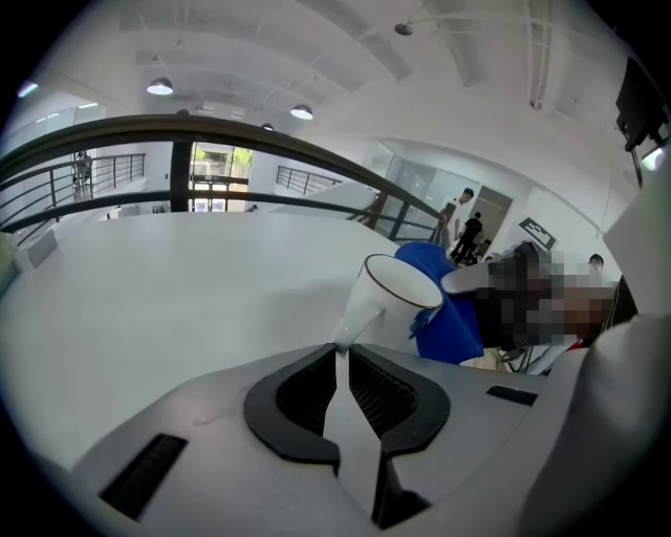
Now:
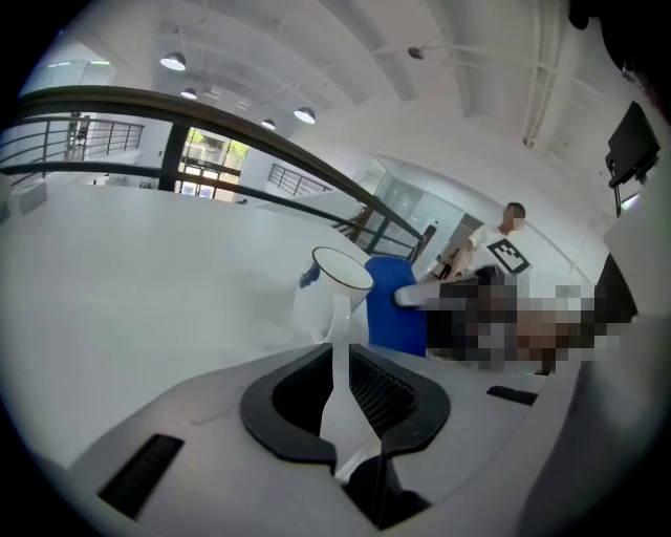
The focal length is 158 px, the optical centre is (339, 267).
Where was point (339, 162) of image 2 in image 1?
[344, 152]
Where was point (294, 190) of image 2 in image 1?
[303, 188]
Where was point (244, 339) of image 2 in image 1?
hidden
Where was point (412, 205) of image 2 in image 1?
[425, 184]
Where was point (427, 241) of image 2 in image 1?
[448, 220]
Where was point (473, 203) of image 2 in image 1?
[489, 175]
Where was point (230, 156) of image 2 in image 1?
[235, 167]
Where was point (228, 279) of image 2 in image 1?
[263, 297]
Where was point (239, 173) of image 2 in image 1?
[247, 181]
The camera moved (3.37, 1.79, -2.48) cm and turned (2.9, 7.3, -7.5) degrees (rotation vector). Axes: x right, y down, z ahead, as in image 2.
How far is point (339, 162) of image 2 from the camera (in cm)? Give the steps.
In image 1: (344, 152)
Lens distortion: too large to triangulate
Estimated depth ≈ 408.9 cm
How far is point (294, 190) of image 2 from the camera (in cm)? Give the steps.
In image 1: (303, 188)
Lens distortion: small
Without the rotation = (303, 188) rotated by (-2.9, -7.3, 7.5) degrees = (293, 190)
Shift in x = 293 - 294 = -1 px, too small to triangulate
Estimated depth ≈ 517.9 cm
